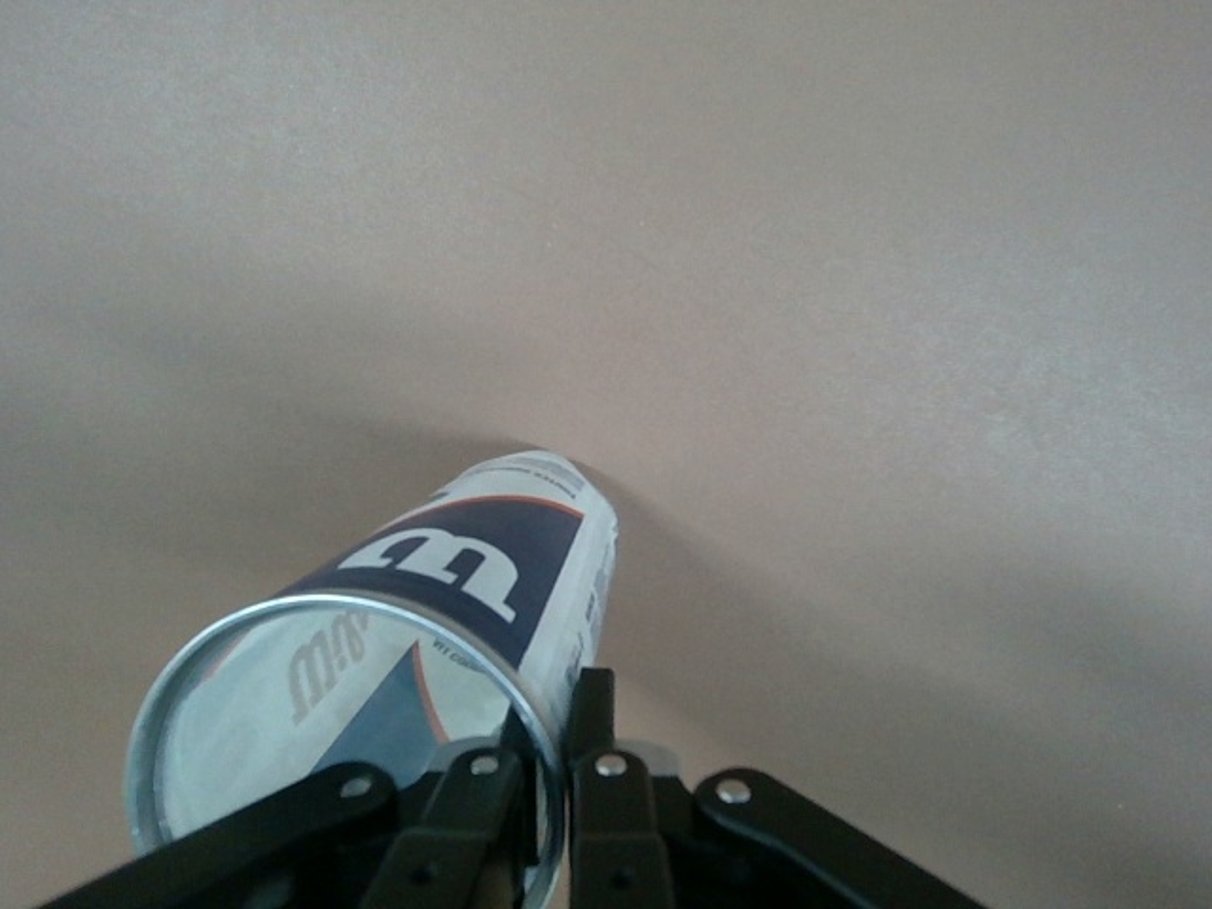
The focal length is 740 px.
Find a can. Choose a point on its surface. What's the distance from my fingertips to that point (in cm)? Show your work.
Where the fingertips would meet: pixel (565, 740), depth ≈ 16.4 cm
Can: pixel (457, 620), depth ≈ 12.3 cm
Ahead = object depth − fingertip depth = 12.3 − 16.4 = -4.1 cm
Right of the fingertips ≈ -1.6 cm
Down from the fingertips ≈ -3.6 cm
Straight-line distance = √(ahead² + right² + down²) = √((-4.1)² + (-1.6)² + (-3.6)²) = 5.7 cm
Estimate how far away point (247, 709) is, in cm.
15.4
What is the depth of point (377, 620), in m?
0.203
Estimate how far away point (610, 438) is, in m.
0.316
